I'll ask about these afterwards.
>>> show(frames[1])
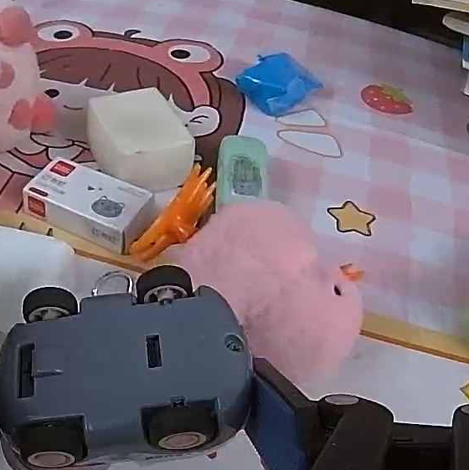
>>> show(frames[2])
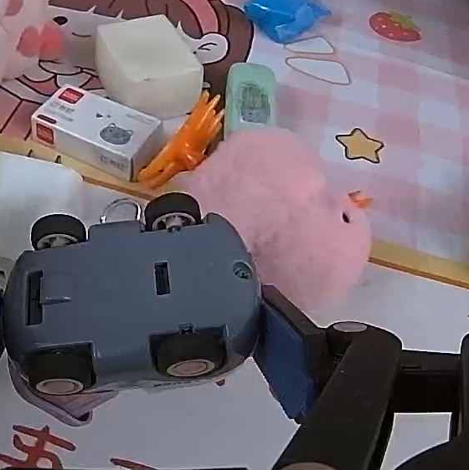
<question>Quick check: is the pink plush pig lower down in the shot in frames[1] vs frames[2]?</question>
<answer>yes</answer>
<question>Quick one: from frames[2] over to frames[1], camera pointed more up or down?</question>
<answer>up</answer>
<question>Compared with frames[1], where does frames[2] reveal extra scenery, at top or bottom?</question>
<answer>bottom</answer>
